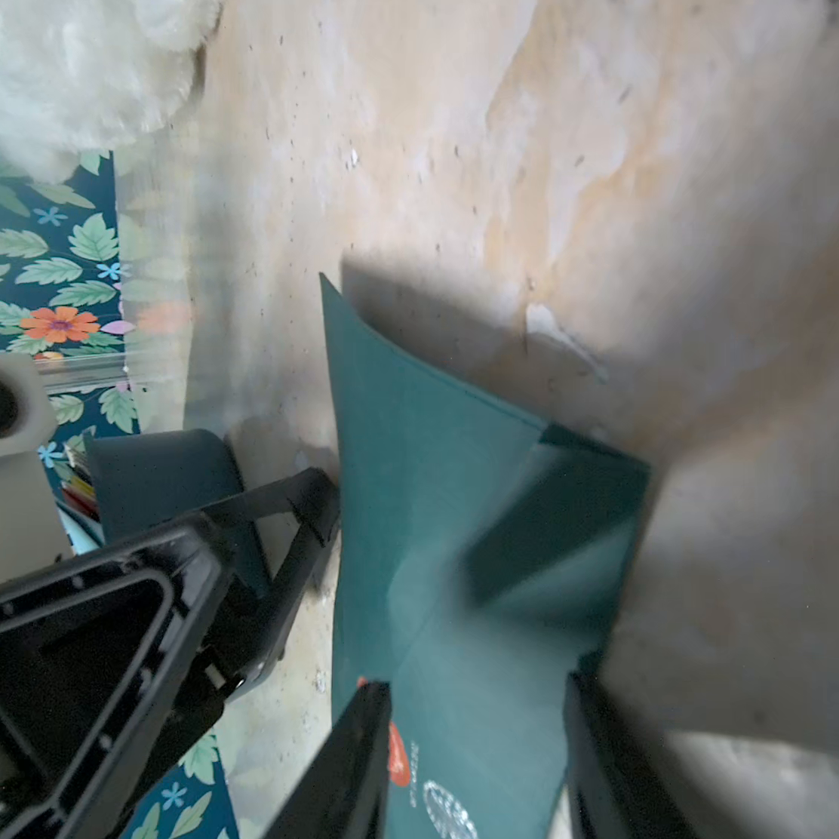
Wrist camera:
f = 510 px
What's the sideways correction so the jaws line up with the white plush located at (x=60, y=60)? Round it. 15 centimetres to the left
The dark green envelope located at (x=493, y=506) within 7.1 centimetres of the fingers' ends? yes
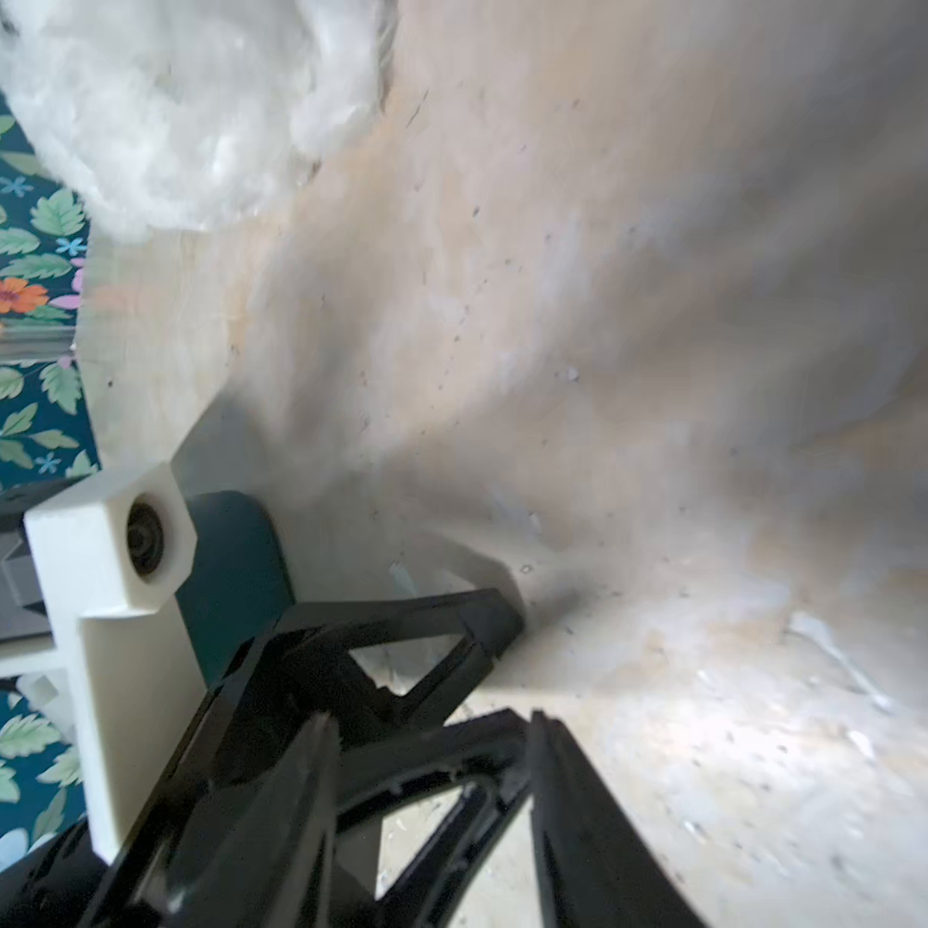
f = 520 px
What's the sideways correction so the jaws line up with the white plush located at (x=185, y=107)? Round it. 7 centimetres to the left
